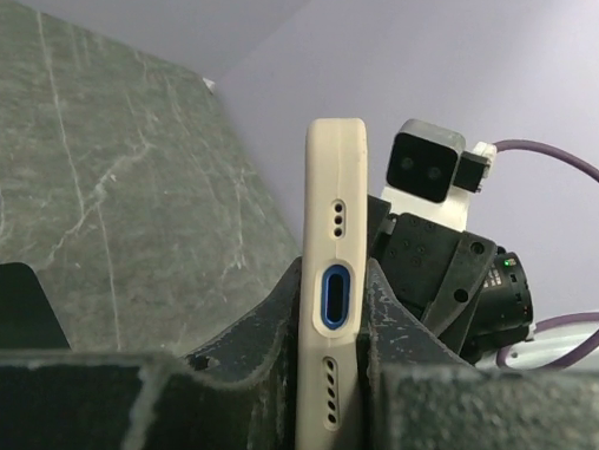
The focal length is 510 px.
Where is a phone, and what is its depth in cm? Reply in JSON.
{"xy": [331, 284], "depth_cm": 8.8}
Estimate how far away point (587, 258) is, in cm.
78.1
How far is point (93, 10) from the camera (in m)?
0.684
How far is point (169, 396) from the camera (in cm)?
3.4
